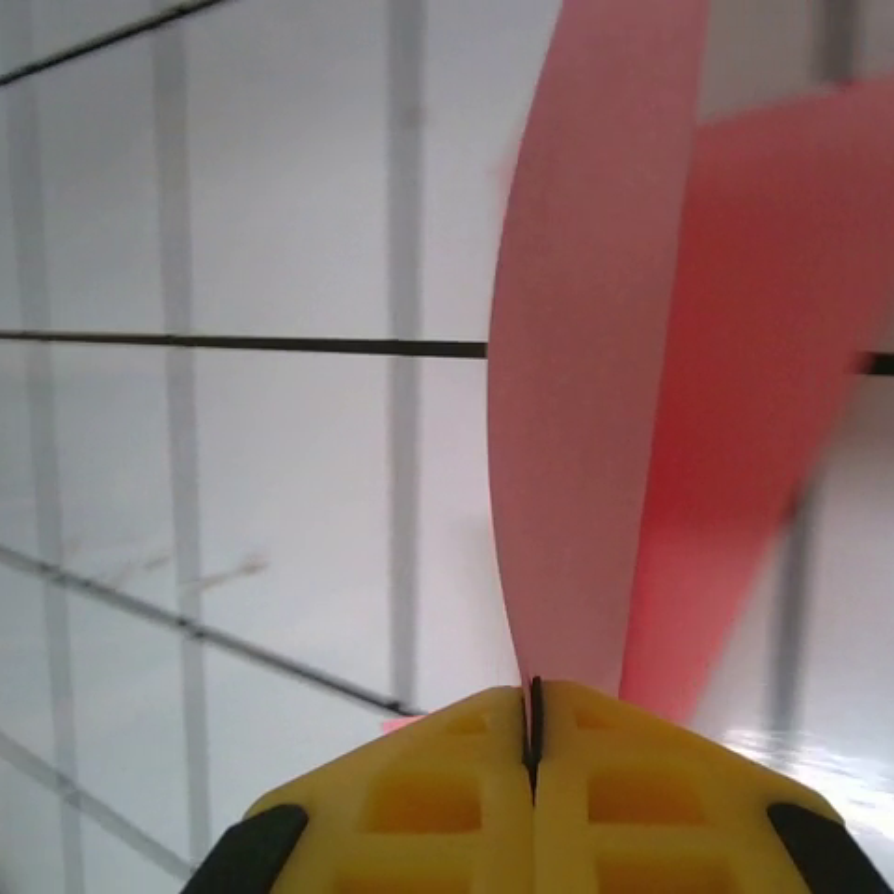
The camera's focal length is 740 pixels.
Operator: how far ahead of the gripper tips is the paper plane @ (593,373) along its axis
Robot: 8 cm.
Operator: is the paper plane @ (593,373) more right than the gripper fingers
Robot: Yes.
